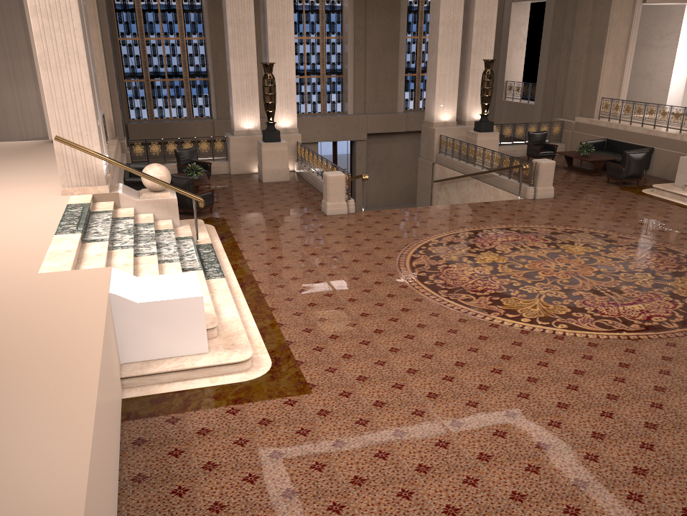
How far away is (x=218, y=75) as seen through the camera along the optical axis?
2328cm

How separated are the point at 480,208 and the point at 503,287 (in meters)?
4.81

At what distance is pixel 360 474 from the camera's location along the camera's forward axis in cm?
504

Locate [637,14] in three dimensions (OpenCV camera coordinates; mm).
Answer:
(8753, -7189, 19874)

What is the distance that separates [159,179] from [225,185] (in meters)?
4.99

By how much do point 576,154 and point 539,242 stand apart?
7197mm

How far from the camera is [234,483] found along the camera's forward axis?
493 centimetres

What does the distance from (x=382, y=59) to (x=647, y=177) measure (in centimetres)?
1155

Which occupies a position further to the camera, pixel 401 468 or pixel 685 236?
pixel 685 236

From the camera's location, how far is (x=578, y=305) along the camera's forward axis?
8.55 m

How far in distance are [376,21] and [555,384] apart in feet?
67.1

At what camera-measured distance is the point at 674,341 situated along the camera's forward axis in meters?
7.46

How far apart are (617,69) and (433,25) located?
18.5 ft

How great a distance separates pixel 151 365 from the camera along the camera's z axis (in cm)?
656

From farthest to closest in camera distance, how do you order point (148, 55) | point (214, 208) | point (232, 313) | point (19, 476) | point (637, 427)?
1. point (148, 55)
2. point (214, 208)
3. point (232, 313)
4. point (637, 427)
5. point (19, 476)

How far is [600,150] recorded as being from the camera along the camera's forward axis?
18.3 metres

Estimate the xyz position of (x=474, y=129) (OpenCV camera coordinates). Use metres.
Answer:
(3.65, -3.54, 18.14)

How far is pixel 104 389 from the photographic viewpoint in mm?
4865

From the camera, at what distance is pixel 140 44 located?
2285 cm

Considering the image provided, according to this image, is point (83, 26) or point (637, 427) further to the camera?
point (83, 26)

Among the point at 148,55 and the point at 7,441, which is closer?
the point at 7,441

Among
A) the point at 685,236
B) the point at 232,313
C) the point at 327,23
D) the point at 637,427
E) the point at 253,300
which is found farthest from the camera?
the point at 327,23

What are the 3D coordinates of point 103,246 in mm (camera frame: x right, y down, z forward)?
(-3127, -141, 8280)
